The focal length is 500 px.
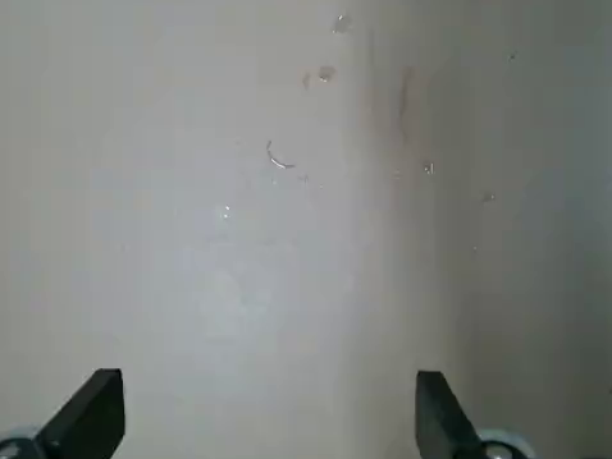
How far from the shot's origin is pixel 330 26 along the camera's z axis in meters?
0.509

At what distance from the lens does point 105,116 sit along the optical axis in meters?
0.541

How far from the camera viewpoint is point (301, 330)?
1.912 ft

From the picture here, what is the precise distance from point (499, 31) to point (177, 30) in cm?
33.5

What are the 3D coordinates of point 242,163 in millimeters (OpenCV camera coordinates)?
(-70, -73, 545)

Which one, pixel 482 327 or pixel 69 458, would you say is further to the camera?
pixel 482 327

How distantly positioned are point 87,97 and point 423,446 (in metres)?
0.529

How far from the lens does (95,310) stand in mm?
590

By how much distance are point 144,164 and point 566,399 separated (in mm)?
556

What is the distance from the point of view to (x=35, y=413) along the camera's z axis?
623 millimetres

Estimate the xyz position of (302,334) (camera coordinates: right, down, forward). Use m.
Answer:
(-0.004, 0.122, 0.584)

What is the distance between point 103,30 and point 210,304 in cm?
32.6

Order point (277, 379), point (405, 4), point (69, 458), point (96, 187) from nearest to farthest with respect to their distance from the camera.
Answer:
point (69, 458) < point (405, 4) < point (96, 187) < point (277, 379)

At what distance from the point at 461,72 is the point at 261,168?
0.233 metres

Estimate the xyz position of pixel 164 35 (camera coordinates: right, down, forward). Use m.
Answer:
(-0.151, -0.207, 0.520)

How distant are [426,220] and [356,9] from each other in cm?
23.5

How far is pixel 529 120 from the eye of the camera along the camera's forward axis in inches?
20.44

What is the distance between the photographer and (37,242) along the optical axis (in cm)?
57.5

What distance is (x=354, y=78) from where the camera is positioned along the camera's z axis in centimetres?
51.9

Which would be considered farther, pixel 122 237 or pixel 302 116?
pixel 122 237

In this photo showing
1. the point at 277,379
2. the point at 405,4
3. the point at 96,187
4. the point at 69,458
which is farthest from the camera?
the point at 277,379

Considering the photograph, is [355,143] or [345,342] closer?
[355,143]

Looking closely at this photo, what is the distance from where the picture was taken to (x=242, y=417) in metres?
0.611
